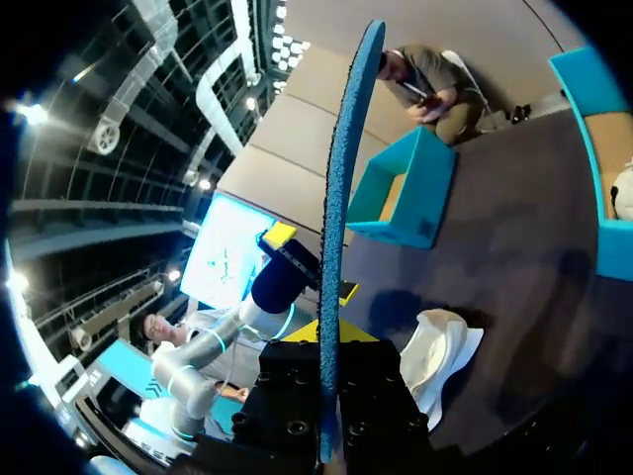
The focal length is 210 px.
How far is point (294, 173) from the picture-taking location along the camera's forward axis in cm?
214.5

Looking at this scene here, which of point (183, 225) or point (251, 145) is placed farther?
point (183, 225)

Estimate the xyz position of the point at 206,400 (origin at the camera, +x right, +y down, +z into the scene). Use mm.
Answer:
(-319, 401, 346)

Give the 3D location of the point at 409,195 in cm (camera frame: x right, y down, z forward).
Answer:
(18.4, -11.2, 45.2)

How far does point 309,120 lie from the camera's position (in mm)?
2129

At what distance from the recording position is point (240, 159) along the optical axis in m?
1.95

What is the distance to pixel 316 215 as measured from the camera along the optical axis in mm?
2134

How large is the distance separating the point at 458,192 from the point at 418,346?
381mm

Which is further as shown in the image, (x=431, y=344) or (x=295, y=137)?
(x=295, y=137)

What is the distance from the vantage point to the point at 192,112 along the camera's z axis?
3661mm

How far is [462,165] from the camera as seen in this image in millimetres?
455

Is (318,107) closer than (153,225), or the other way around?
(318,107)

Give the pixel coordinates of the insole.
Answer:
(341, 219)

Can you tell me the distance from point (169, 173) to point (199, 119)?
1689 mm

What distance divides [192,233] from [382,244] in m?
6.28

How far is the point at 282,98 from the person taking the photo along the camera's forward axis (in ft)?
6.63

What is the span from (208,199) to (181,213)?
1.01 m

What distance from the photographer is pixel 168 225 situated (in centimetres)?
465.6
